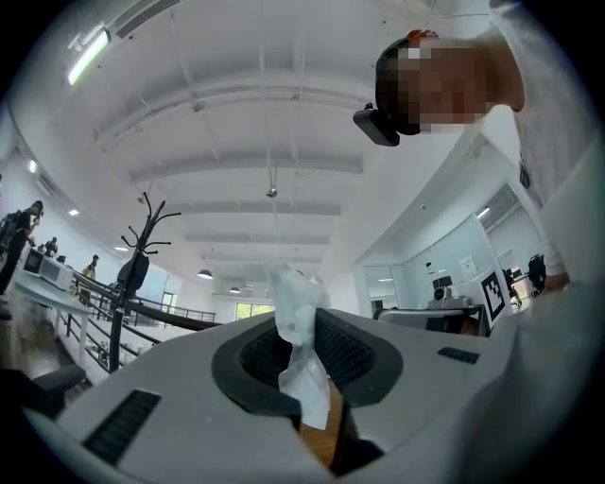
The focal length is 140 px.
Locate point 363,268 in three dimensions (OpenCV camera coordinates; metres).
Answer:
(2.016, 0.909, 4.560)

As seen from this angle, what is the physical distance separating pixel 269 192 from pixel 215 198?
2.509 meters

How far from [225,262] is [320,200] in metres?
5.565

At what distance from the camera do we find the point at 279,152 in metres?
2.790

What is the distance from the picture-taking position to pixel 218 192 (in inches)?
146.44

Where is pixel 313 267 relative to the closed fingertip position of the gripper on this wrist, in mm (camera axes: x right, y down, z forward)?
(496, 1291, 7166)

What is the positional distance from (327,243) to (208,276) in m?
5.042

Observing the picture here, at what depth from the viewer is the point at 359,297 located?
4085 millimetres

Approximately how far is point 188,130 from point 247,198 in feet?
7.666

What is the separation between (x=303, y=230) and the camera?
548.9cm

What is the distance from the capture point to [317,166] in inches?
118.15

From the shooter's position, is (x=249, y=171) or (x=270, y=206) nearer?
(x=249, y=171)

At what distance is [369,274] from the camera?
4.762m

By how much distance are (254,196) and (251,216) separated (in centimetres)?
88.5

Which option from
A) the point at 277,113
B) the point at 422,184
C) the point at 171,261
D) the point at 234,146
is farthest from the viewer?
the point at 171,261

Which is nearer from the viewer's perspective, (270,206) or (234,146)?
(234,146)

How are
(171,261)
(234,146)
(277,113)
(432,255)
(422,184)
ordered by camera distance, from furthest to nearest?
(171,261) > (432,255) > (234,146) > (277,113) > (422,184)

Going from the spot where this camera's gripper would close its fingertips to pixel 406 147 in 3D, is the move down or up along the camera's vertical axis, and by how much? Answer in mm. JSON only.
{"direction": "up", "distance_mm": 1598}

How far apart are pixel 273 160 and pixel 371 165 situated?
7.455 ft

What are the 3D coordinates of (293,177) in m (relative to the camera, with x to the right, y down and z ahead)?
(-0.252, -1.624, 3.381)

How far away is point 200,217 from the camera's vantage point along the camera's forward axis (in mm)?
4494

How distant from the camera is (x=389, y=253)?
480.4 centimetres

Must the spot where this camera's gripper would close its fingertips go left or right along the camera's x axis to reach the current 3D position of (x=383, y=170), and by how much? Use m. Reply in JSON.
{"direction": "right", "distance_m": 1.606}

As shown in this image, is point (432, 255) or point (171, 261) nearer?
point (432, 255)

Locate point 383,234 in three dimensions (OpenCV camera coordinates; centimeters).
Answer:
(161.1, -14.5, 266.7)

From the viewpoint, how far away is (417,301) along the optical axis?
3.807 meters

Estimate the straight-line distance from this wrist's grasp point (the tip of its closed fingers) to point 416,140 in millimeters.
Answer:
2740
